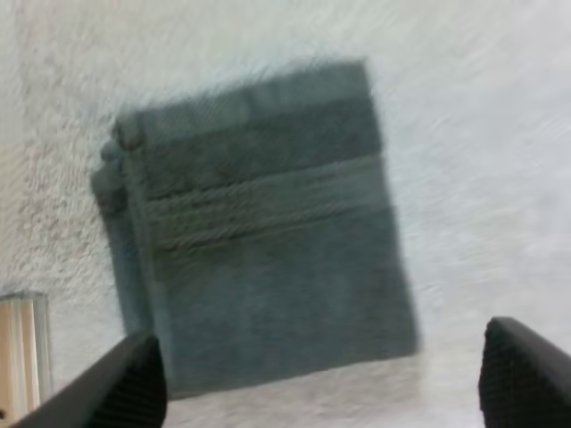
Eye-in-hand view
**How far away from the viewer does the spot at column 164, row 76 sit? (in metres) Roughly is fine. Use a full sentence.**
The spot at column 164, row 76 appears at a camera distance of 0.30 metres.

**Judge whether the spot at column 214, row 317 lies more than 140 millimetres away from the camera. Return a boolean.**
true

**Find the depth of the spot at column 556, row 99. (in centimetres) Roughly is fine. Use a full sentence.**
The spot at column 556, row 99 lies at roughly 30 centimetres from the camera.

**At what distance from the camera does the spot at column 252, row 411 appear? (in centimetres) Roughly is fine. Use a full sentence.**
From the lens, the spot at column 252, row 411 is about 31 centimetres away.

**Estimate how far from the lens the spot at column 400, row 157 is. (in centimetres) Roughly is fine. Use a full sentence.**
In this image, the depth of the spot at column 400, row 157 is roughly 30 centimetres.

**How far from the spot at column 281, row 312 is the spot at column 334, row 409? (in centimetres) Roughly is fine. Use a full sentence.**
The estimated distance from the spot at column 281, row 312 to the spot at column 334, row 409 is 7 centimetres.

